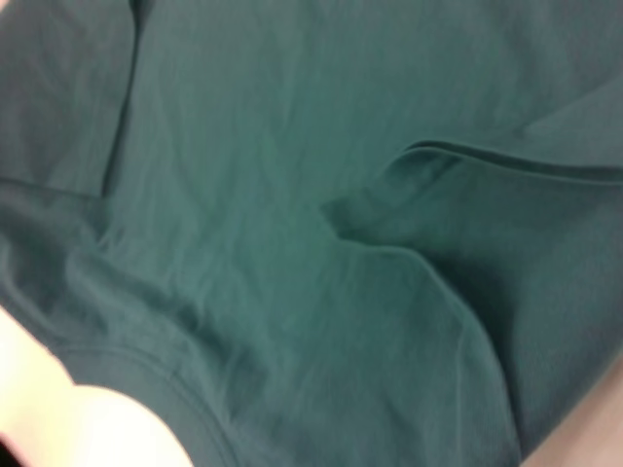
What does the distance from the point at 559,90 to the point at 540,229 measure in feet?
0.18

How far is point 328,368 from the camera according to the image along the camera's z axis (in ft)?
0.90

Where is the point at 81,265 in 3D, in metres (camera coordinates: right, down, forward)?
(-0.158, 0.020, 0.397)

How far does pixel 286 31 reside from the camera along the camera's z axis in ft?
1.08

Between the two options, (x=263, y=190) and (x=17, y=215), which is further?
(x=17, y=215)

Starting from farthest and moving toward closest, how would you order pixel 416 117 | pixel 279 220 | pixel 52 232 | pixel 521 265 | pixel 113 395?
pixel 52 232 > pixel 113 395 > pixel 279 220 > pixel 416 117 > pixel 521 265

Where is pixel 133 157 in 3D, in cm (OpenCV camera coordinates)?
(-12.2, -5.2, 39.4)

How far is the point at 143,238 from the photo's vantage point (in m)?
0.37

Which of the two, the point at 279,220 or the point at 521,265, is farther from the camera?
the point at 279,220

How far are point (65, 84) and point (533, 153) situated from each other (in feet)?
1.17

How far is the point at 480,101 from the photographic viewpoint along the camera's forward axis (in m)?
0.25

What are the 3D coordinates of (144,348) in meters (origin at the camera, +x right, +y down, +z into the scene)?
(-0.100, 0.066, 0.344)

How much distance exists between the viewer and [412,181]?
0.26 m

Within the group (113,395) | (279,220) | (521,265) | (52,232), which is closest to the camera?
(521,265)

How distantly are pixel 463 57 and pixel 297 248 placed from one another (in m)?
0.12

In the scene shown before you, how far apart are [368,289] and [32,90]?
0.33 metres

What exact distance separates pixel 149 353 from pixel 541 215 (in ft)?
0.74

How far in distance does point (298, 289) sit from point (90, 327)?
0.16 m

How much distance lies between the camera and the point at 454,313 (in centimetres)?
24.7

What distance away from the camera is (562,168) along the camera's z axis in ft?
0.73

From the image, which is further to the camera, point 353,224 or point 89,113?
point 89,113

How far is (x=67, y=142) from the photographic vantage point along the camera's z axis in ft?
1.43

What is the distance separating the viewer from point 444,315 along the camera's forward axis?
250 millimetres
